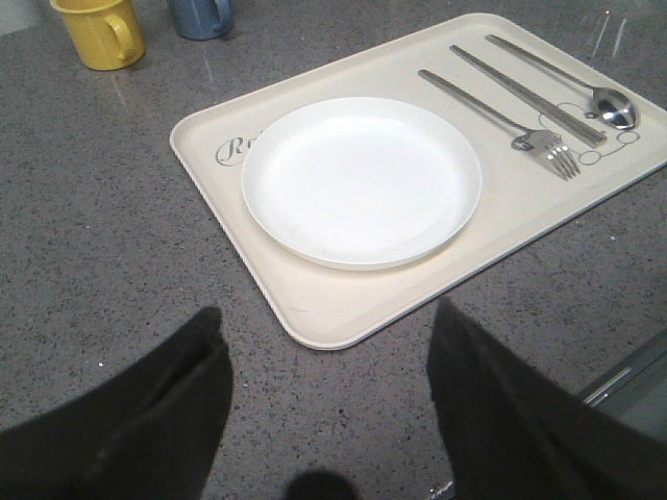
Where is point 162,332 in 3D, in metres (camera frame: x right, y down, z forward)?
(-0.110, 0.068, 0.328)

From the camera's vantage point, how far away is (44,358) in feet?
1.05

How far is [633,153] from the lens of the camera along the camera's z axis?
41.5 cm

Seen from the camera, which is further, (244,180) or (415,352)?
(244,180)

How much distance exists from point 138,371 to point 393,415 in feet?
0.75

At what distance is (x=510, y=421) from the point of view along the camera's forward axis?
0.08 meters

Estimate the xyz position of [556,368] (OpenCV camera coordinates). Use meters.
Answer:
(0.130, 0.083, 0.302)

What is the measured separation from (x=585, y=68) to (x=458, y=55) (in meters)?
0.12

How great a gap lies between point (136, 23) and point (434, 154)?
0.33m

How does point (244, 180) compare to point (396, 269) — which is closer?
point (396, 269)

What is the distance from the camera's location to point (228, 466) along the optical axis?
0.899 feet

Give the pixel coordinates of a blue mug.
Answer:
[201,16]

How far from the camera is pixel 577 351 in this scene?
30.8cm

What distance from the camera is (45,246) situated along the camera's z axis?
37.8cm

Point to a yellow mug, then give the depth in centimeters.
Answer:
(99, 30), 48.9 centimeters

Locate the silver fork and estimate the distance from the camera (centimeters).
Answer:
(540, 138), 42.9 centimeters

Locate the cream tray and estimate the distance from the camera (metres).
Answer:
[345,313], 0.331 metres

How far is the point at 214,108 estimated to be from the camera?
45.8cm

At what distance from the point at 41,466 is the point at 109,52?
20.66 inches

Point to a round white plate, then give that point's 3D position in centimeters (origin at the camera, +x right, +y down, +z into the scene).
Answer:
[360,180], at (2.1, -3.7, 40.7)

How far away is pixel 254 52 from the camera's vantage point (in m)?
0.54

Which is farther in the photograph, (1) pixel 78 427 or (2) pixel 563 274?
(2) pixel 563 274

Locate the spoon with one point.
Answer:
(603, 101)
